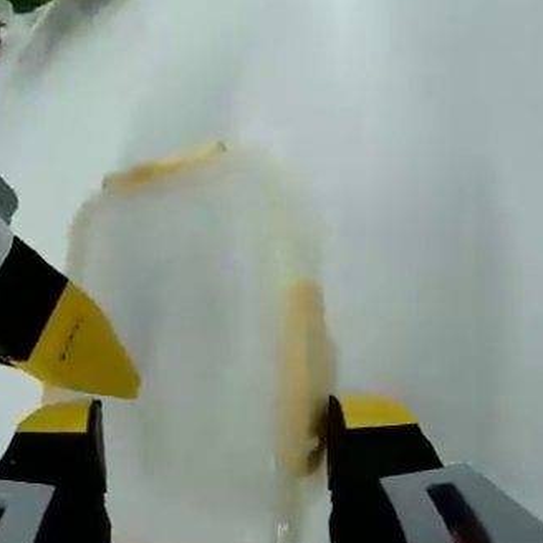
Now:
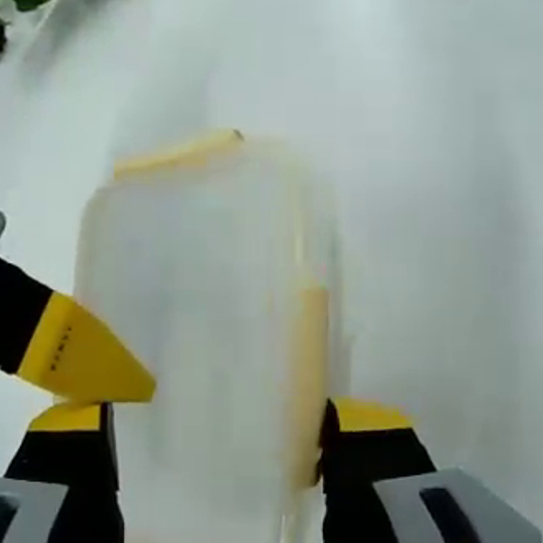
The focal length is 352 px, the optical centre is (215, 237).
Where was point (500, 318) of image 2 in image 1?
[481, 319]
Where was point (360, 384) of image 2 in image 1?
[344, 383]
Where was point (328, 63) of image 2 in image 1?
[318, 75]
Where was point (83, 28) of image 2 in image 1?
[78, 33]
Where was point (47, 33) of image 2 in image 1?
[41, 36]
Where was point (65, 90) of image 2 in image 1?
[59, 93]
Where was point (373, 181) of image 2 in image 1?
[358, 188]
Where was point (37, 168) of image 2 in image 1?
[29, 169]
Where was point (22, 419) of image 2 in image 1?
[9, 421]
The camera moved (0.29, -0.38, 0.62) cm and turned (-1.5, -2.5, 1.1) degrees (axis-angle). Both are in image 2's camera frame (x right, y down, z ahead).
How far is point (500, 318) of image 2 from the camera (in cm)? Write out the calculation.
Same point in image 1: (481, 319)
Lens distortion: too large to triangulate
Estimated depth ~ 11.6 cm
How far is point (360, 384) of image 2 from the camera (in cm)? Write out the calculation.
Same point in image 1: (344, 383)
Lens distortion: too large to triangulate
Estimated depth ~ 14.2 cm
